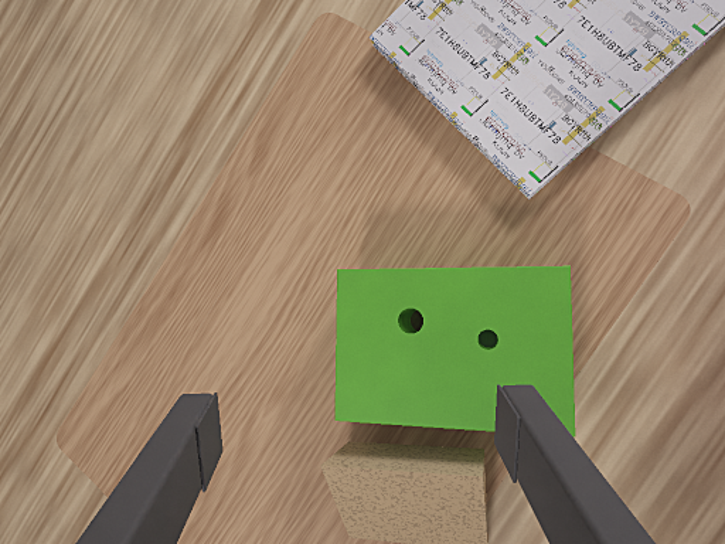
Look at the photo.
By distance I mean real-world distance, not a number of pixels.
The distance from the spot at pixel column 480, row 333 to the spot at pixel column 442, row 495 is 0.082 m.
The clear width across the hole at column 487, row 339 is 0.010 m.
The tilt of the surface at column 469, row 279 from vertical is 90°.
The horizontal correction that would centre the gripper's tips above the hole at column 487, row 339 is 0.048 m.
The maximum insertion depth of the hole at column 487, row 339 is 0.016 m.
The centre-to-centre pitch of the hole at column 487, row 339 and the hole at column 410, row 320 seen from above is 0.039 m.
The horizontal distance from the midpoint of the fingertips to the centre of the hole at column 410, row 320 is 0.032 m.
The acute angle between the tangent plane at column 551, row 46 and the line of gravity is 90°.
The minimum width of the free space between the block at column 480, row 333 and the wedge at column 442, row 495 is 0.018 m.
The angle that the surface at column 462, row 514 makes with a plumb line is 48°.
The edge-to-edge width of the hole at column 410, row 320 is 0.013 m.
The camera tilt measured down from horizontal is 74°.
